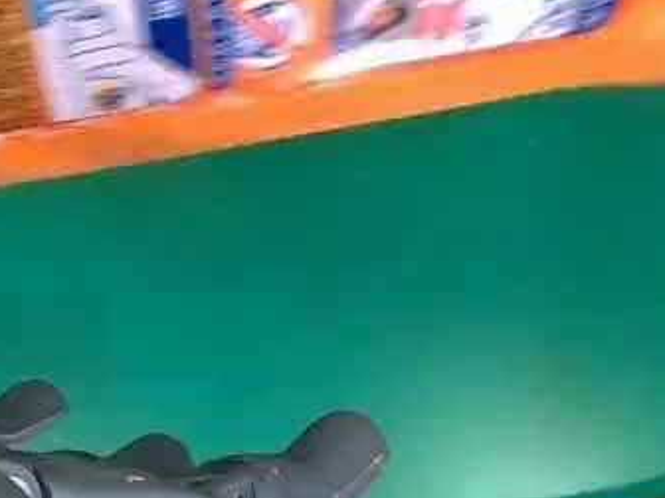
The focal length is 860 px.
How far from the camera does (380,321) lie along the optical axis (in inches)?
10.68

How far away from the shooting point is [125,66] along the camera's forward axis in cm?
13.4

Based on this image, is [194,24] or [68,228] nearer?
[194,24]

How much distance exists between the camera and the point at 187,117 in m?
0.146

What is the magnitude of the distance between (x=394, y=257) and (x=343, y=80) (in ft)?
0.374

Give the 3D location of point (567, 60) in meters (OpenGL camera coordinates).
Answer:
(0.040, 0.033, -0.160)

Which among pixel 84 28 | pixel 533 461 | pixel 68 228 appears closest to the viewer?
pixel 84 28

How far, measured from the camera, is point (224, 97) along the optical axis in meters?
0.144

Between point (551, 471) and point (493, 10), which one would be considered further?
point (551, 471)

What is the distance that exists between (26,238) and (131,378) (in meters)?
0.063

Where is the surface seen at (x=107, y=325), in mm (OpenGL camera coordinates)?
(-68, -23, -250)

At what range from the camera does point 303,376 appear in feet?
0.918

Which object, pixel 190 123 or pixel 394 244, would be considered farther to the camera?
pixel 394 244

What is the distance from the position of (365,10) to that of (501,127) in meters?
0.104

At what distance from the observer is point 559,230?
263 mm

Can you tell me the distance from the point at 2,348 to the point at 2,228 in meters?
0.045

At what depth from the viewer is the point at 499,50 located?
0.153 meters

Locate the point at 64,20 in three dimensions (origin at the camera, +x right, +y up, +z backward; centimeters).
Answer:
(-4.2, 3.6, -12.7)

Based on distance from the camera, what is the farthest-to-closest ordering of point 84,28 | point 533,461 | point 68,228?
1. point 533,461
2. point 68,228
3. point 84,28

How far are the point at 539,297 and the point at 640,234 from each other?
0.110 ft

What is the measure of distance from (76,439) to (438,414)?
4.85 inches

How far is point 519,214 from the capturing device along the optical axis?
0.840ft

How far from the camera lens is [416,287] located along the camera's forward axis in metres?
0.266
